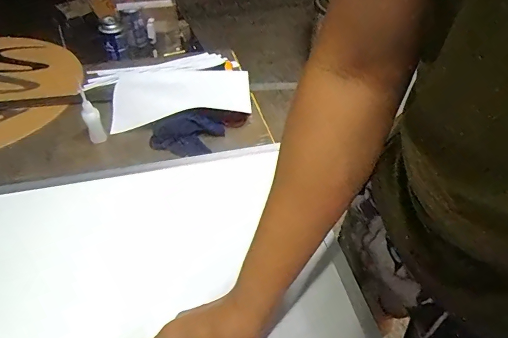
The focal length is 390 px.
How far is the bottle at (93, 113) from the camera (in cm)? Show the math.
Endpoints: (80, 88), (101, 143)
Actual size ≈ 10.5 cm
Size in the image = √((101 − 80)² + (143 − 88)²) = 59 px
Depth = focal length × actual size / size in the image = 390 × 10.5 / 59 = 69.4 cm
